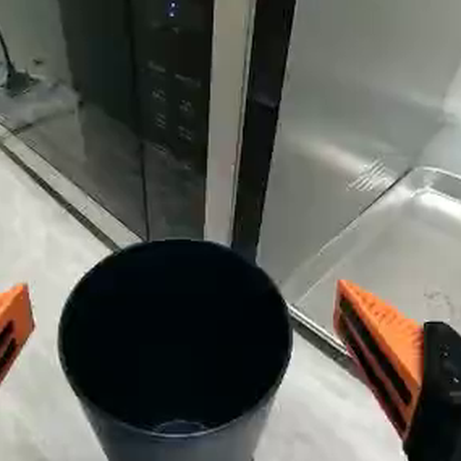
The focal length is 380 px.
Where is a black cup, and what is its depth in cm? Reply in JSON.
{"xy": [173, 342], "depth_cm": 21.5}
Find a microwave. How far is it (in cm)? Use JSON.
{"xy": [209, 10], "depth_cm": 17.1}
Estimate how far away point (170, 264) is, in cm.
18.3
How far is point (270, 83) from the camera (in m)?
0.185
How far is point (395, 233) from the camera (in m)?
0.424
